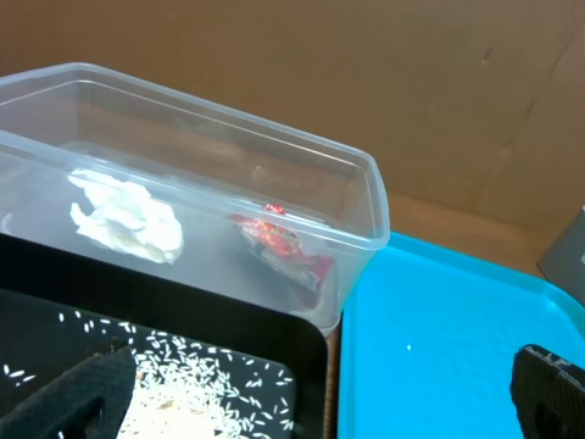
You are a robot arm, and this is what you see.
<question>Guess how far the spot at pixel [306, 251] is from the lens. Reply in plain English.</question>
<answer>The spot at pixel [306, 251] appears at a camera distance of 27.4 cm.</answer>
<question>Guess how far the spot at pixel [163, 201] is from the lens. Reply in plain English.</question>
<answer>The spot at pixel [163, 201] appears at a camera distance of 26.5 cm.</answer>
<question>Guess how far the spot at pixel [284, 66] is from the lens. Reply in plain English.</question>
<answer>The spot at pixel [284, 66] appears at a camera distance of 55.0 cm.</answer>
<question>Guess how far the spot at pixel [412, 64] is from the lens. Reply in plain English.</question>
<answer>The spot at pixel [412, 64] appears at a camera distance of 53.1 cm.</answer>
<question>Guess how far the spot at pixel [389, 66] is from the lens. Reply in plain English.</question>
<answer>The spot at pixel [389, 66] appears at a camera distance of 53.6 cm.</answer>
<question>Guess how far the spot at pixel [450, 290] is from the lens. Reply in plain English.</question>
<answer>The spot at pixel [450, 290] appears at a camera distance of 42.8 cm.</answer>
